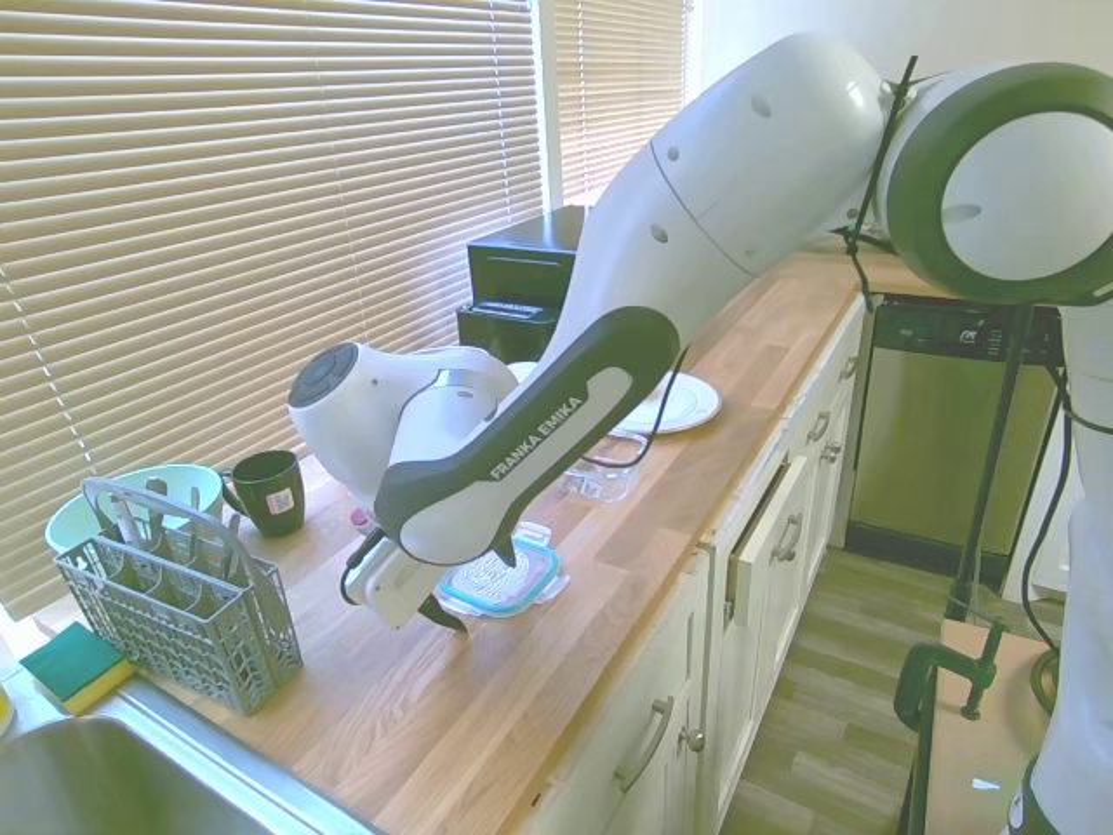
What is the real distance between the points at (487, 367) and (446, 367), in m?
0.03
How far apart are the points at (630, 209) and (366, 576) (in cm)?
40.1
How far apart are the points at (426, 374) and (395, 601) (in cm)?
23.7
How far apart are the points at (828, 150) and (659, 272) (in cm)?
10.6
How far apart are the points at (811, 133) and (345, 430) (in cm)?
37.5
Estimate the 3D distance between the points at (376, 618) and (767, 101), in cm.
52.9
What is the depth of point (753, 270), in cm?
40.5
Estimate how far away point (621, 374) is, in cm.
41.1
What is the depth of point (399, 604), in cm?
64.5
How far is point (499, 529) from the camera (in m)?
0.48
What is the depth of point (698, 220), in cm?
38.2
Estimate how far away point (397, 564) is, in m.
0.63
